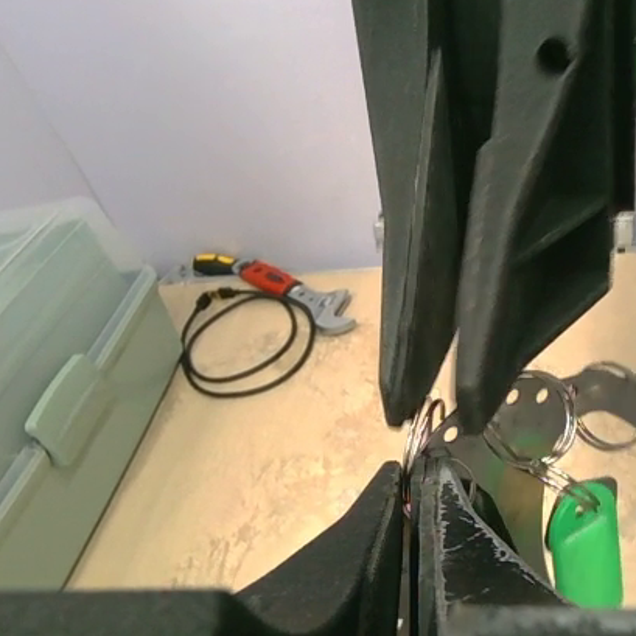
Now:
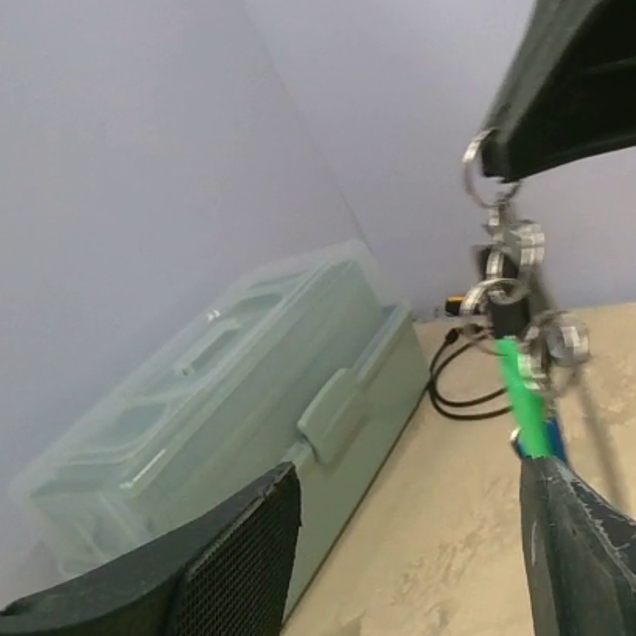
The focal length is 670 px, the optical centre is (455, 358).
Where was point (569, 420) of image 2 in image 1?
[339, 394]
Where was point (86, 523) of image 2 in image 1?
out of view
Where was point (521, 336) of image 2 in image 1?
moved
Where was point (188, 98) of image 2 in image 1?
out of view
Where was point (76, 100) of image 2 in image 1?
out of view
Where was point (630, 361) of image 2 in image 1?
hidden
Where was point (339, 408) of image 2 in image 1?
[77, 400]
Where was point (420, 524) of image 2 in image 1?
[185, 520]
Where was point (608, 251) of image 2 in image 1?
[371, 213]
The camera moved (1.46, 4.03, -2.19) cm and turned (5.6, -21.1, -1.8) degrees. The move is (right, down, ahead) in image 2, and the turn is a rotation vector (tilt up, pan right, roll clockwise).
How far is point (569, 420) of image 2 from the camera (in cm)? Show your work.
Same point in image 1: (339, 394)
Lens distortion: small
Corrected for the turn = (339, 394) rotated by (-5.6, 21.1, 1.8) degrees = (587, 462)
Disparity in y = 462 - 420 = 42 px
Pixels from centre = 462 - 358 = 104 px
Depth = (focal length * move down - pixels from centre * move ahead) / disparity = (670 * 4.03 - 104 * (-2.19)) / 42 = (2700.1 - (-227.76)) / 42 = 2927.86 / 42 = 69.7 cm
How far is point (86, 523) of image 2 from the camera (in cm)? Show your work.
Same point in image 1: out of view, so can't triangulate
Depth by eye: about 54.4 cm
